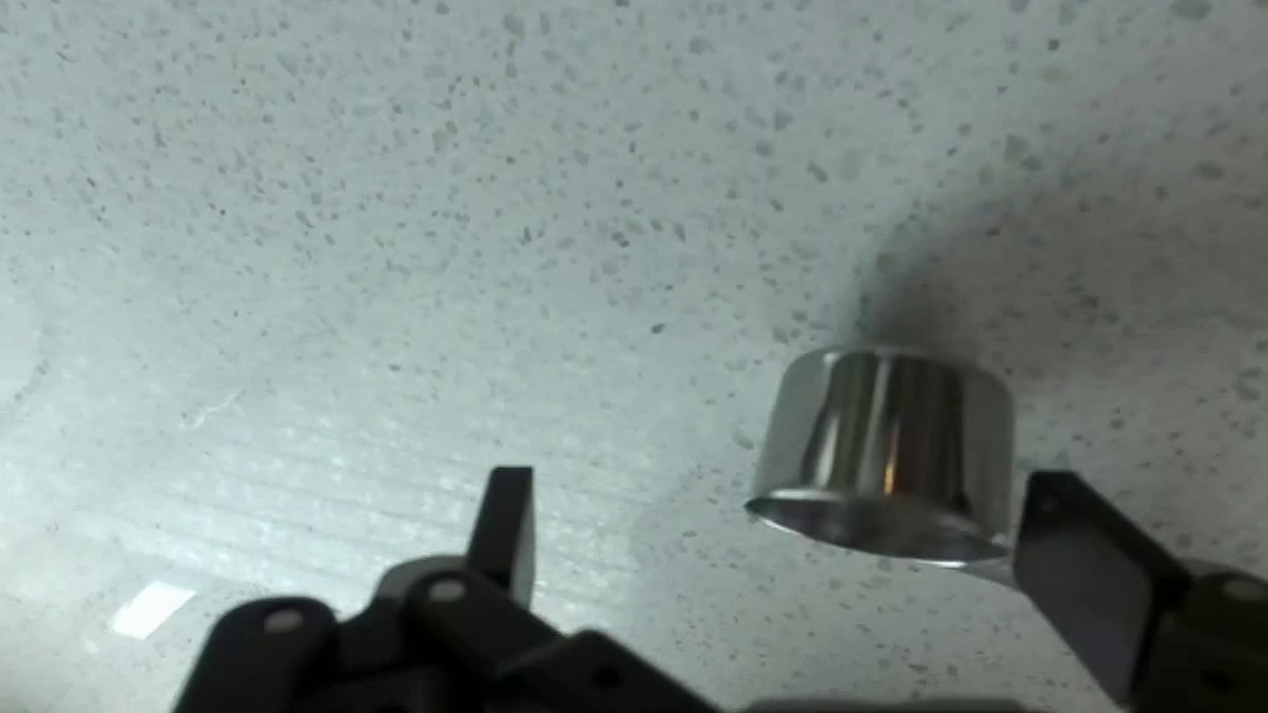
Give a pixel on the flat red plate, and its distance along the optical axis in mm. Can't see any flat red plate.
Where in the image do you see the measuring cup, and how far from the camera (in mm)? x=883, y=451, 167 mm
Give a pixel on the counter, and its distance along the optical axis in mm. x=302, y=182, 237 mm
